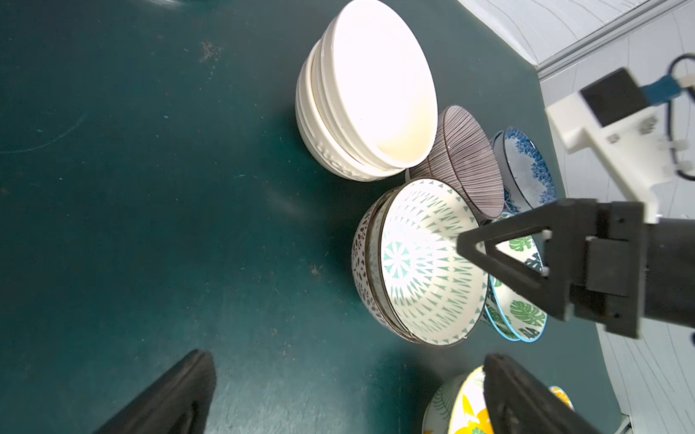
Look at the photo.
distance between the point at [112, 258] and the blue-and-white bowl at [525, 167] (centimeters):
43.0
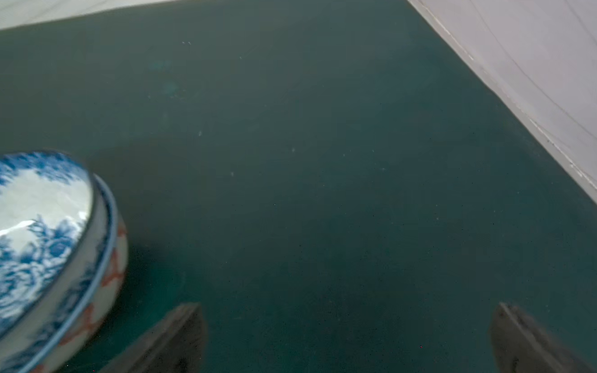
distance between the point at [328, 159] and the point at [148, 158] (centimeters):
15.6
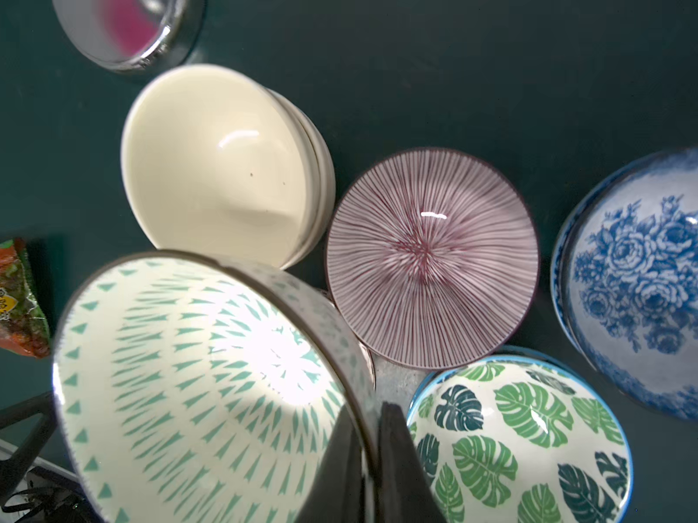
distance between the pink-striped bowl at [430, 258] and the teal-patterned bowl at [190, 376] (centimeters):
15.2
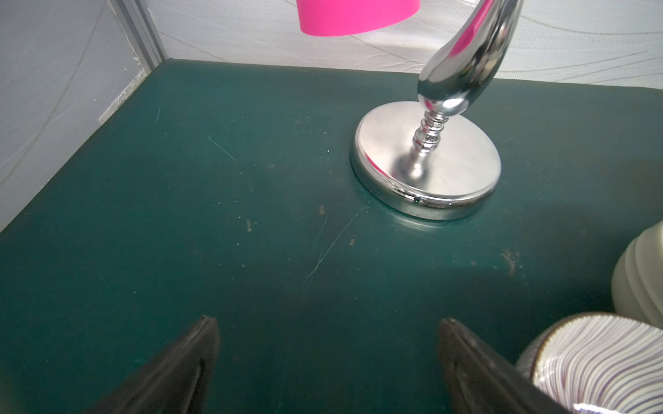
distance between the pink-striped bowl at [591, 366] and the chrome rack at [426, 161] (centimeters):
15.4
